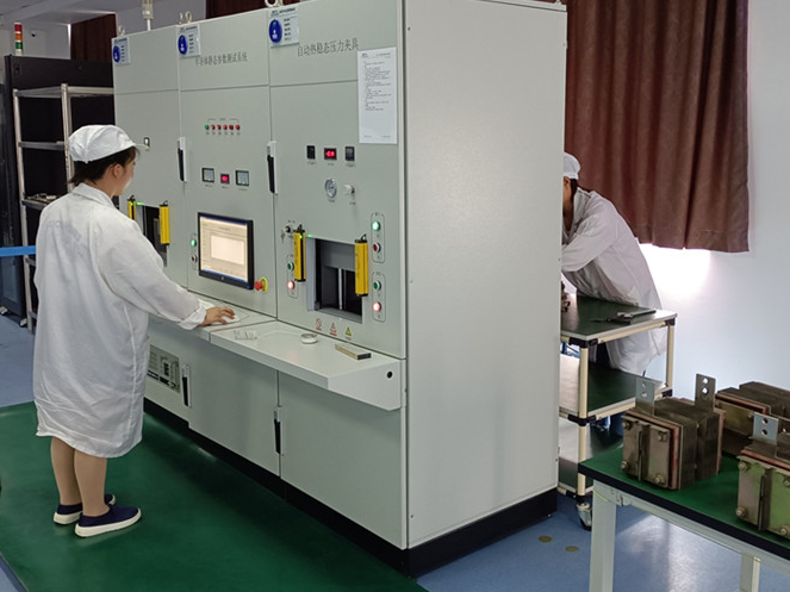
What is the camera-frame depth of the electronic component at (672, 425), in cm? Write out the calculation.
Edge pixels: (648, 379), (648, 484)
Physical span across the view ≈ 24.3 cm
Span in the image = 484 − 379 = 105 px
Focal length ≈ 820 px
Distance from the camera = focal length × physical span ÷ span in the image = 820 × 24.3 ÷ 105 = 189.8 cm
